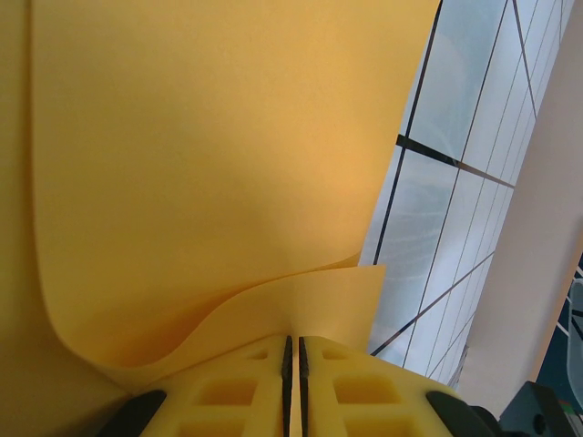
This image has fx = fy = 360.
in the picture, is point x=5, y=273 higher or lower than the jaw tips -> Higher.
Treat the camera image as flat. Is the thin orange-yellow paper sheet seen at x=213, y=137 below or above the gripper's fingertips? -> Above.
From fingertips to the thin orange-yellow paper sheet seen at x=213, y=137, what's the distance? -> 5.9 cm.
